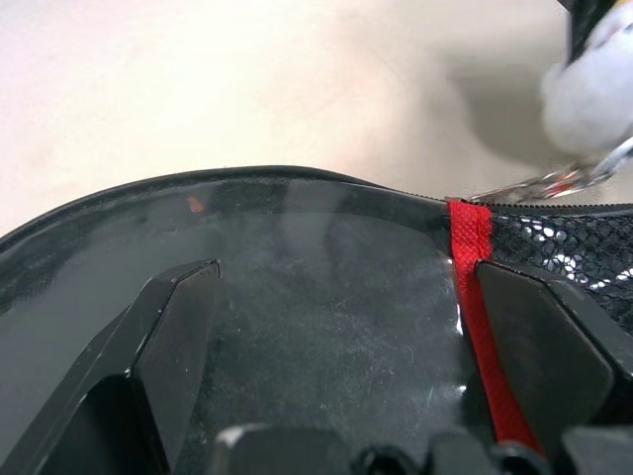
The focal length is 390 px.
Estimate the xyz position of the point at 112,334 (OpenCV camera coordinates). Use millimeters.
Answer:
(-34, 16, 65)

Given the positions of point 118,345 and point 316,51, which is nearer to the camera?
point 118,345

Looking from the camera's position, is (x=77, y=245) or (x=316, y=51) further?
(x=316, y=51)

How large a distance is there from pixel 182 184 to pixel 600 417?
12.0cm

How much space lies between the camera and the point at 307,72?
0.581 ft

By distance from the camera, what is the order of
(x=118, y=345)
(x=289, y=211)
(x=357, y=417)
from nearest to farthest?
(x=118, y=345) → (x=357, y=417) → (x=289, y=211)

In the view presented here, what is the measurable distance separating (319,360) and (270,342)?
1.4 centimetres

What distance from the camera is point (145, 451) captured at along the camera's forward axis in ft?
0.207

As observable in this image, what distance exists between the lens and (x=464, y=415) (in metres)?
0.090

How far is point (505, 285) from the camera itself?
0.089 meters

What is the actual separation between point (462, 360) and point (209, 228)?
0.081m

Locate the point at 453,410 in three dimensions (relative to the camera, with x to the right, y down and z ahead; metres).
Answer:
(0.033, 0.040, 0.091)

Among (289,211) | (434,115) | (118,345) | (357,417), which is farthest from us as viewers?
(434,115)

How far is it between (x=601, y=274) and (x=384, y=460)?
0.082 meters

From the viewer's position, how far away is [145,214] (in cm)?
12.2

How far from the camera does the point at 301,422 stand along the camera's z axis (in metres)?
0.094

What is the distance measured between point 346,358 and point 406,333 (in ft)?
0.054

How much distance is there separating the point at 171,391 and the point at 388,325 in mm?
56

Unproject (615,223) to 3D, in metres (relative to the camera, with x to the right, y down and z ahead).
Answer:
(0.082, -0.004, 0.106)

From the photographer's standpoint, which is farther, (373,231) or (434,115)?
(434,115)

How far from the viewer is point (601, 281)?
101 millimetres

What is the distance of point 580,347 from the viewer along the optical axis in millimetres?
65

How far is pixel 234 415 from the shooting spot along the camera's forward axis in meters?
0.095
